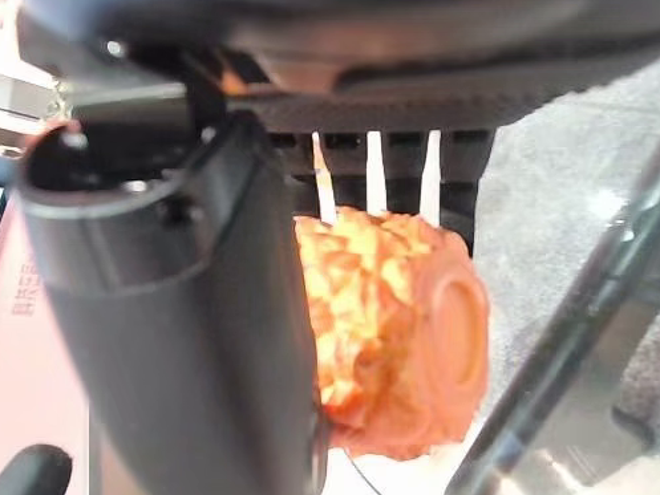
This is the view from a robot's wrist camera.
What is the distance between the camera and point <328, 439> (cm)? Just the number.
8.6
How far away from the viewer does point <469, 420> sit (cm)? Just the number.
10.2
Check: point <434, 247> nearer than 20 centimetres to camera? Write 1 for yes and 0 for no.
1
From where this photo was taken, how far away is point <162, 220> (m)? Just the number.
0.042
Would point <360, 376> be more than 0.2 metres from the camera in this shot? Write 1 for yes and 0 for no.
0
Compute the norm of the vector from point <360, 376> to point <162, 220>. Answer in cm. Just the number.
6.3
